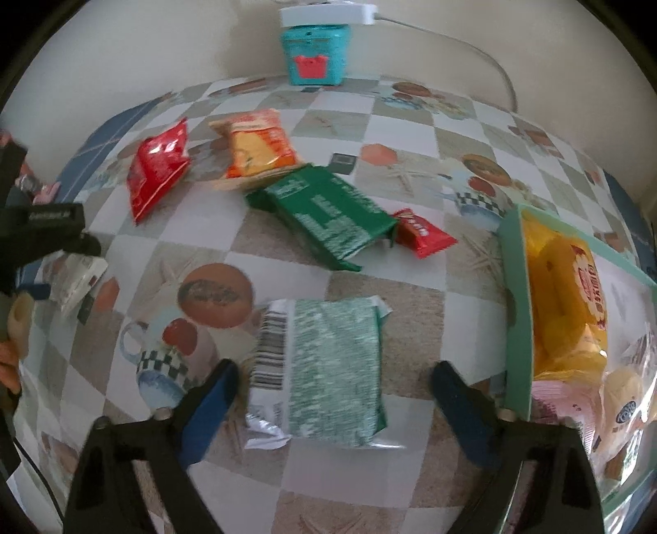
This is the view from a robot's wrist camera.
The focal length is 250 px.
In this image, the point at column 148, row 270 is behind the point at column 382, row 309 by roughly 3.4 centimetres.
In this image, the point at column 408, row 90 is behind the point at column 476, row 302 by roughly 11.3 centimetres.
In this image, the point at column 453, row 173 is behind the point at column 249, row 294 by roughly 3.9 centimetres.
Straight-line distance, the point at column 148, row 270 to the point at column 249, row 294: 8.7 centimetres.
Looking through the camera, the point at column 145, row 141 is about 14.2 centimetres away.
Straight-line distance, the point at column 476, row 302 to the point at column 408, row 90: 29.3 centimetres.
